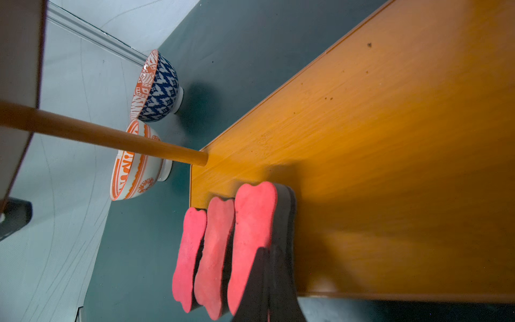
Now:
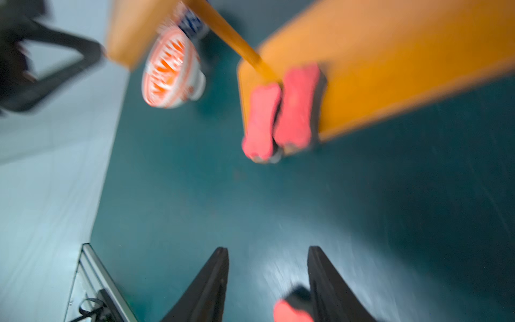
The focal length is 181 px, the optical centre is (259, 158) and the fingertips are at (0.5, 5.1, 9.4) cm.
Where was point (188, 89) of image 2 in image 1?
[144, 182]
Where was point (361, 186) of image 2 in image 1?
out of view
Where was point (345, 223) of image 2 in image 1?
out of view
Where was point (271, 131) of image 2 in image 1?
[193, 276]
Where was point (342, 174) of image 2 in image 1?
out of view
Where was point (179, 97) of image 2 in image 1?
[135, 191]
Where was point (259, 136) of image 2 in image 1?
[184, 276]
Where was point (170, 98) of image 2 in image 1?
[125, 194]
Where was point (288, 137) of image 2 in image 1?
[203, 299]
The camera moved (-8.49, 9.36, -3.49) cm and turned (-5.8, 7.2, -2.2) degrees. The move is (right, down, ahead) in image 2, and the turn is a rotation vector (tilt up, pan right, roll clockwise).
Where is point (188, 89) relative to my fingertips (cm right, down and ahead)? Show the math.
Match in image 1: (144, 182)
Lens distortion: small
Without the rotation = (144, 182) rotated by (5.8, -7.2, 2.2) degrees = (110, 160)
Disparity in x = 110 - 188 = -78 px
Pixels from centre = 110 - 259 = -149 px
Depth = (focal length × move right - pixels from centre × move ahead) / disparity = (181 × (-8.49) - (-149) × (-3.49)) / (-78) = (-1536.69 - 520.01) / (-78) = -2056.7 / (-78) = 26.4 cm
Right of the camera ≈ -10.4 cm
Down from the camera ≈ -9.5 cm
From the fingertips = (right, down, depth) - fingertips = (-10.4, -9.5, 26.4) - (0.5, 5.1, 9.4) = (-10.9, -14.6, 17.0) cm
Would closing now pinch that exact spot? no
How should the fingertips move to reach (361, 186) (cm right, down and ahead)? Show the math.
Match in image 1: out of view, so can't triangulate
Estimated depth ≈ 15.0 cm
Right of the camera ≈ 8.5 cm
Down from the camera ≈ 2.1 cm
From the fingertips = (right, down, depth) - fingertips = (8.5, 2.1, 15.0) - (0.5, 5.1, 9.4) = (8.0, -3.0, 5.6) cm
Would closing now pinch that exact spot? no
